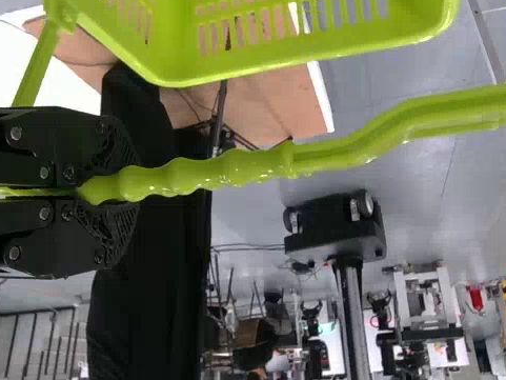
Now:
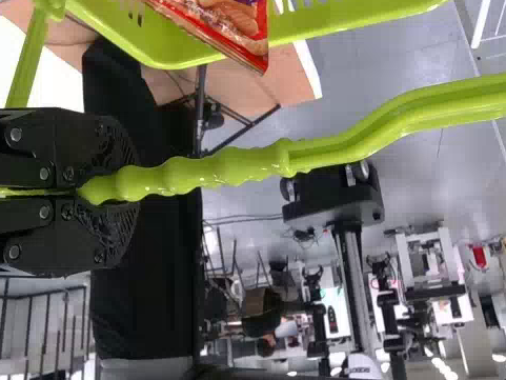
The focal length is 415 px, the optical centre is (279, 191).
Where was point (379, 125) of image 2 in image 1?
moved
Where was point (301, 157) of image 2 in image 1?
moved
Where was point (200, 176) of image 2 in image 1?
moved
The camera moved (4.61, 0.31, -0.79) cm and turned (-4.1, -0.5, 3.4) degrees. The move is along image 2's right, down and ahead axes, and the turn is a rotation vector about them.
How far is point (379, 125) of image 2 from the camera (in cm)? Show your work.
Same point in image 1: it moved, so can't triangulate
Estimated depth ≈ 17.3 cm
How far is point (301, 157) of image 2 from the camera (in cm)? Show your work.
Same point in image 1: it moved, so can't triangulate
Estimated depth ≈ 16.8 cm
